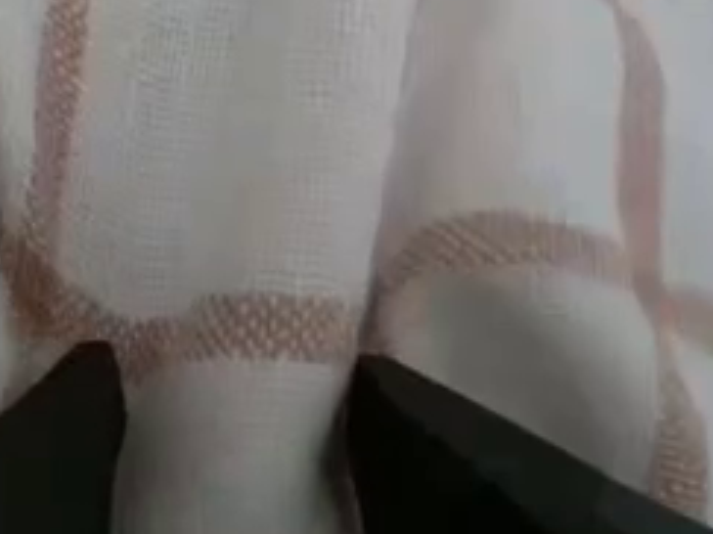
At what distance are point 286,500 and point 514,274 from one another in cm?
3.8

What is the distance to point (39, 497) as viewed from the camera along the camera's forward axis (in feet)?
0.226

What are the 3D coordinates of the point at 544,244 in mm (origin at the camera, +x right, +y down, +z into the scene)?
(21, -3, 120)

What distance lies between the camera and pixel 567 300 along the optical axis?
12.0cm

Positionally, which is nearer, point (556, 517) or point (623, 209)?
point (556, 517)

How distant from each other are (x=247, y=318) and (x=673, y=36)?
77 mm

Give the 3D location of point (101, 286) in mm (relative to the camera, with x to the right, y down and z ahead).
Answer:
(-27, 2, 97)

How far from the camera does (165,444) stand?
3.88 inches

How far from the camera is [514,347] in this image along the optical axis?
0.119 metres

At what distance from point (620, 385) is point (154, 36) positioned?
69mm

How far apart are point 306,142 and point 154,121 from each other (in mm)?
16

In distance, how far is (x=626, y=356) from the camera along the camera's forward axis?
12.3cm

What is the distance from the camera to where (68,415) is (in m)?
0.083

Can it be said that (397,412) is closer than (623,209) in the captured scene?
Yes

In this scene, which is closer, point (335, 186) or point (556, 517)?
point (556, 517)

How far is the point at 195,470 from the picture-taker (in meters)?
0.099

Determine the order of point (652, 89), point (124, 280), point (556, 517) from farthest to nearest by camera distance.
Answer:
point (652, 89) > point (124, 280) > point (556, 517)

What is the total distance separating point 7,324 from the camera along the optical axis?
0.305ft

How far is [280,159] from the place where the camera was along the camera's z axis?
0.332ft

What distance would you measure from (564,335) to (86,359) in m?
0.057

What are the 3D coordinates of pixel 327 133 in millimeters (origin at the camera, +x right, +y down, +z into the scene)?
(-3, -14, 102)

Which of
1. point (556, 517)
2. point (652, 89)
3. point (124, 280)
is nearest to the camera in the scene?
point (556, 517)

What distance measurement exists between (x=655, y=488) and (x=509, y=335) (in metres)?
0.026
